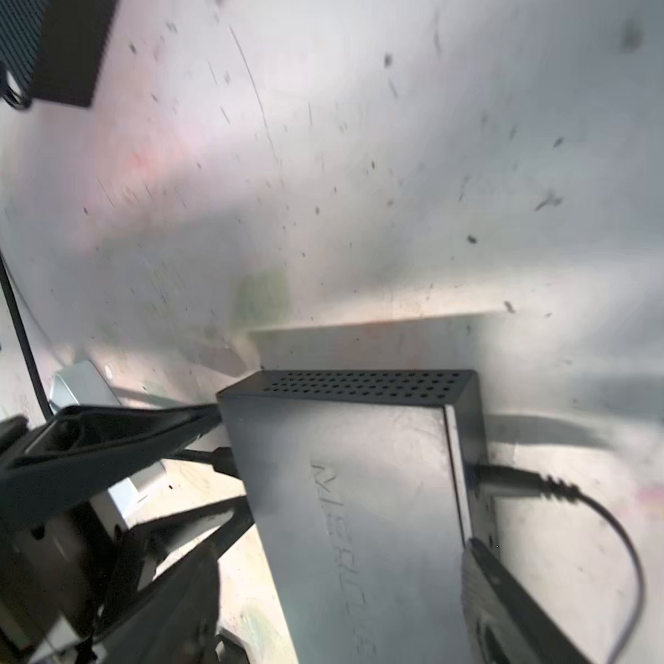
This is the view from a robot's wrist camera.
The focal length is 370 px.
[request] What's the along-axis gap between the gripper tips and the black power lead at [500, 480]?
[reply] 2.7 centimetres
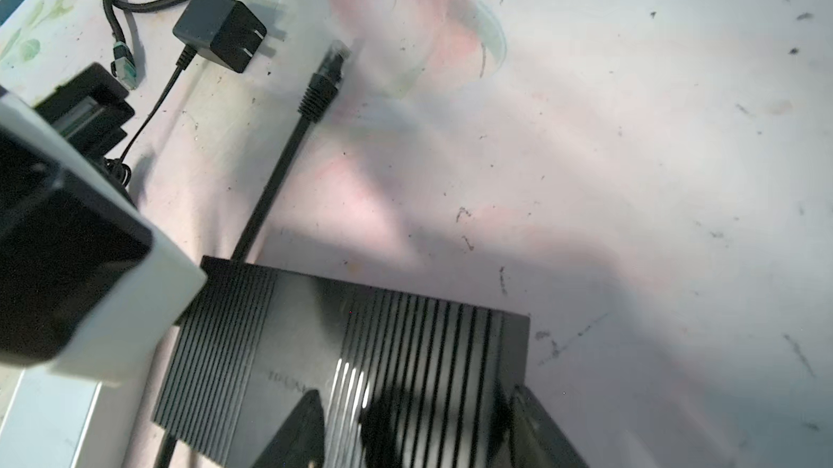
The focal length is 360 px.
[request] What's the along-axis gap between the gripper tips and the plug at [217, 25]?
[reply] 18.2 centimetres
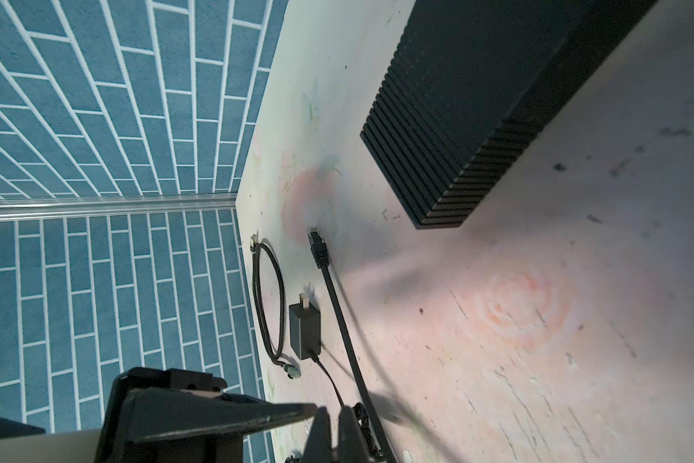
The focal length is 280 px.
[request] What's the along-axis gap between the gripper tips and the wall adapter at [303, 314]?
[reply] 19.3 centimetres
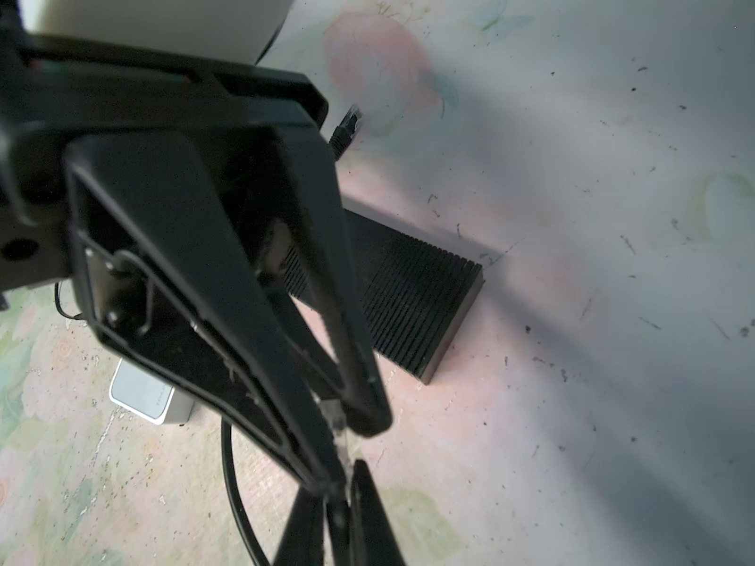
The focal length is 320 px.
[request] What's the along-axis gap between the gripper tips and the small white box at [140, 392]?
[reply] 12.6 centimetres
